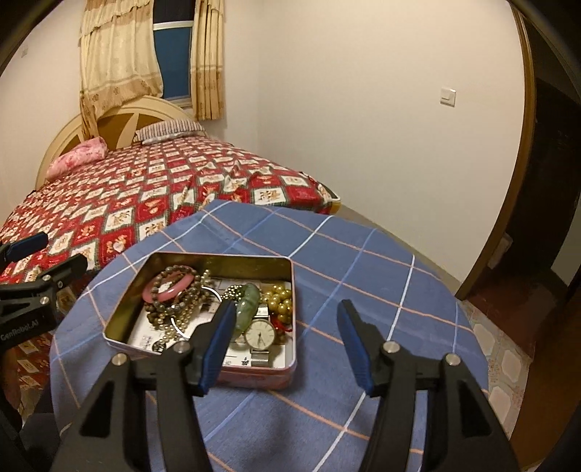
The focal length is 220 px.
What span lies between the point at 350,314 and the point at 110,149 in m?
2.404

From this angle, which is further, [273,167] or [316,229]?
[273,167]

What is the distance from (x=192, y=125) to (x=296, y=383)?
83.66 inches

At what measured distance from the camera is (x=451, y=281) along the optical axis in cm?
107.7

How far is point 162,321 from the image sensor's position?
0.222 metres

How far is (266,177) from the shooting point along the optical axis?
63.6cm

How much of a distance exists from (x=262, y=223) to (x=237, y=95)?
232.5cm

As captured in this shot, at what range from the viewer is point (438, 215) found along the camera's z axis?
103.8 cm

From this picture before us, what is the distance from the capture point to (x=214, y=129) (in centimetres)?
209.7

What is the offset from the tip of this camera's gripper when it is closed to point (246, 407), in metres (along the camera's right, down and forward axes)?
(-0.036, 0.114, 0.038)

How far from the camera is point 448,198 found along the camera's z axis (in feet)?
3.124

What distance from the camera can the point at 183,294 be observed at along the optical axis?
0.810ft

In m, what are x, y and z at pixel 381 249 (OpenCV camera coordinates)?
(0.173, 0.003, 0.367)

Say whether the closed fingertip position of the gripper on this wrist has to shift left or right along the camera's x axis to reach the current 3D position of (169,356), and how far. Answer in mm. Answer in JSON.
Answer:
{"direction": "left", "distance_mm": 42}

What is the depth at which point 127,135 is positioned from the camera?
1.540 m

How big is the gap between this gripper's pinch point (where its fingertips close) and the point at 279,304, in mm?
110

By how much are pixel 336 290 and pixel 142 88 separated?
92.94 inches

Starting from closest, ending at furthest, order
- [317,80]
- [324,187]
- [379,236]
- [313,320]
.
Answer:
[313,320] < [379,236] < [324,187] < [317,80]

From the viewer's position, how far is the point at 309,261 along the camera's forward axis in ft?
1.132

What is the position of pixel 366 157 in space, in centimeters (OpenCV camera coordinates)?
(55.5, -60.5, 133.7)

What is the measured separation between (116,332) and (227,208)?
30.9 cm

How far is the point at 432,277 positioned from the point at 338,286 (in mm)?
167

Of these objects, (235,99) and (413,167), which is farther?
(235,99)

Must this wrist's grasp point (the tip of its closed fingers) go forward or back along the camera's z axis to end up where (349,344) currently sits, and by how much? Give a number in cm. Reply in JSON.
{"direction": "back", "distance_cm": 3.8}

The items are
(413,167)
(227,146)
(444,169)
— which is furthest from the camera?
(227,146)

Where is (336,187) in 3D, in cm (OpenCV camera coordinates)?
(41.3, -47.2, 167.8)
